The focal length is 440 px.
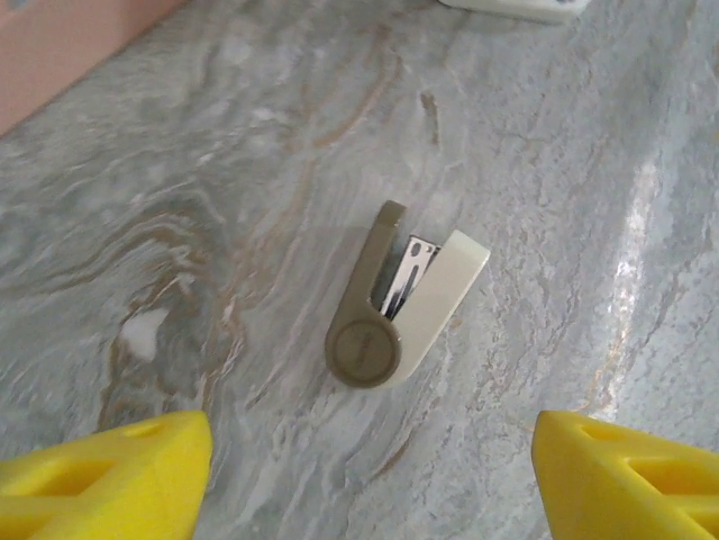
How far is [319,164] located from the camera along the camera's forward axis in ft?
0.605

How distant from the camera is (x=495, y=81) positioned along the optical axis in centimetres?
18.2

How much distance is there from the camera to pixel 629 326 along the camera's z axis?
0.166m

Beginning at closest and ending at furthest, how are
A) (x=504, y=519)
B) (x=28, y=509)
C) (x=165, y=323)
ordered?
(x=28, y=509), (x=504, y=519), (x=165, y=323)

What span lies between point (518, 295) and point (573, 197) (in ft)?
0.147

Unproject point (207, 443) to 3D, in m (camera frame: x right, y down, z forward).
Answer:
(-0.034, 0.037, 0.093)

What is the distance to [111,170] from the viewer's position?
0.192 m

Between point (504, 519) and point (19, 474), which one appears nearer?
point (19, 474)

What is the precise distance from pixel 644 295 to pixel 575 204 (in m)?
0.043

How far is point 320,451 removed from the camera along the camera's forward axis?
0.556 ft

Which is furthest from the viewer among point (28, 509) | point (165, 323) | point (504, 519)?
point (165, 323)

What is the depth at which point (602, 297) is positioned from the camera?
168 millimetres

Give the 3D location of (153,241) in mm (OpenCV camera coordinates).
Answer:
(-90, -12, 186)

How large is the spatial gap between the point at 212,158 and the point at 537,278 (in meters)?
0.143

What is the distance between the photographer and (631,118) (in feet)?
0.575

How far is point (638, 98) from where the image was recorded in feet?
0.578

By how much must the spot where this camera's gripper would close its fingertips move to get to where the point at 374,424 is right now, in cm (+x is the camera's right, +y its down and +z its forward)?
(0.2, 2.4, 7.6)

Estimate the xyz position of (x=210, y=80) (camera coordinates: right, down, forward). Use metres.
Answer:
(-0.068, -0.084, 0.194)

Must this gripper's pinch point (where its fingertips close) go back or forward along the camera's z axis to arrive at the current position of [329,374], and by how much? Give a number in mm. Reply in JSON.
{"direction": "forward", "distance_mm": 80}

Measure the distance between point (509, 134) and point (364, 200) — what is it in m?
0.065

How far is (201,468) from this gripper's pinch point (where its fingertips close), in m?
0.035

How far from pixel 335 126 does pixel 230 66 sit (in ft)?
0.183

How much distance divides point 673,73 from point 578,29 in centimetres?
4.2

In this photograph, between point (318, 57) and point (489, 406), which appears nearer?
point (489, 406)

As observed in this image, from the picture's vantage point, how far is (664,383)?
16.2cm

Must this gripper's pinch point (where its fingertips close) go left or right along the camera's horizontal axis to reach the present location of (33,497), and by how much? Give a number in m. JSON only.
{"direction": "left", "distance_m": 0.046}

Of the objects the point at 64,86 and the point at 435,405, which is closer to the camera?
the point at 435,405
